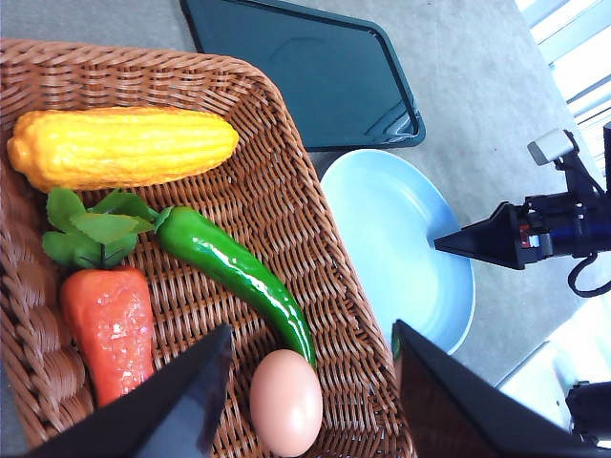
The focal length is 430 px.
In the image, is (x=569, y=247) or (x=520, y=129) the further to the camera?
(x=520, y=129)

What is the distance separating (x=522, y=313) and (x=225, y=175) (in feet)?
1.313

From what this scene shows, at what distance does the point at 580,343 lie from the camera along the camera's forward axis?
0.577m

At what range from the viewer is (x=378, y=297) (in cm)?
39.5

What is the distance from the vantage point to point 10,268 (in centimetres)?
18.2

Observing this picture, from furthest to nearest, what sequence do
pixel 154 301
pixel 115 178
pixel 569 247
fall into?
pixel 569 247 > pixel 154 301 > pixel 115 178

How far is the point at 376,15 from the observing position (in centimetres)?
57.0

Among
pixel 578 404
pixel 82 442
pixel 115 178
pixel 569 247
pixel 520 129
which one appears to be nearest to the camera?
pixel 82 442

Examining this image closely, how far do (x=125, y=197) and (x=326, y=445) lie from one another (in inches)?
8.17

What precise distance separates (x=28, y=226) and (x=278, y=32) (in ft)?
1.016

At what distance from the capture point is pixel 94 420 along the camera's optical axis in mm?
76

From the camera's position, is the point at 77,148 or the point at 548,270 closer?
the point at 77,148

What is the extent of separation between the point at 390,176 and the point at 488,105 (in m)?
0.326

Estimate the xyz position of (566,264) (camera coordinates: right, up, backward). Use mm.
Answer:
(365, -53, -641)

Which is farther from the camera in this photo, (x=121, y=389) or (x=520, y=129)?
(x=520, y=129)

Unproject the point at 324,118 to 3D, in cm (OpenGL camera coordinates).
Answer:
(0.6, 10.9, -43.0)

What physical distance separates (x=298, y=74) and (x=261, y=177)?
0.158 m

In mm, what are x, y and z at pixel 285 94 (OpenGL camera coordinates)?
(-30, 126, -409)

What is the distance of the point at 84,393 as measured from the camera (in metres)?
0.216

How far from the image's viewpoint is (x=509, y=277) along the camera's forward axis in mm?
539

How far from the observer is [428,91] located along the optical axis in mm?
584

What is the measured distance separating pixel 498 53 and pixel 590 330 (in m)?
0.492

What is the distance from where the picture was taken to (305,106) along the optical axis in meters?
0.419
